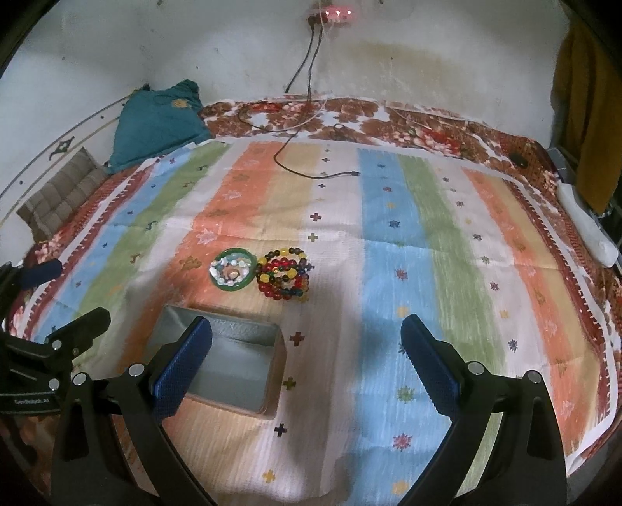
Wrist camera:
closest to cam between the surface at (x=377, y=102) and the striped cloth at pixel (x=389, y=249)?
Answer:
The striped cloth at pixel (x=389, y=249), I think.
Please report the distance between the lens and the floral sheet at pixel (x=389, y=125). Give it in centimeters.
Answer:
Approximately 73 cm.
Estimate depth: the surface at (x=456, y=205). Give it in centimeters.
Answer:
Estimated at 47 cm.
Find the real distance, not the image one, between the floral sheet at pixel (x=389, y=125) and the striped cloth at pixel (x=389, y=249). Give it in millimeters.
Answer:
It's about 608 mm.
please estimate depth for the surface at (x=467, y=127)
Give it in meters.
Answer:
It's about 0.73 m away.
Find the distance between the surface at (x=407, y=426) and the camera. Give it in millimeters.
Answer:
That's 196 mm.
